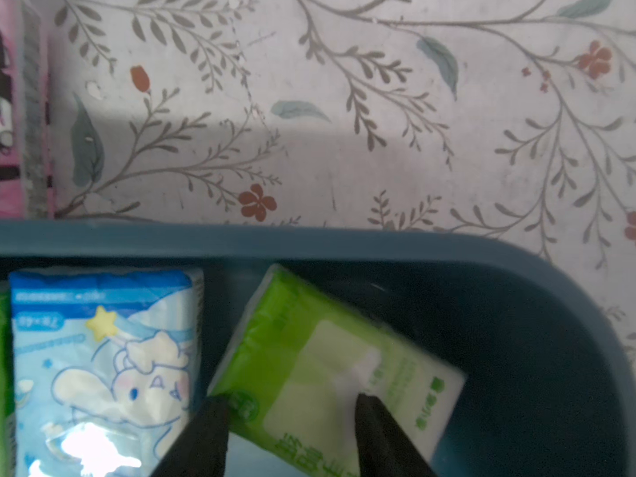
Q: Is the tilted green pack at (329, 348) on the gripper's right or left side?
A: Right.
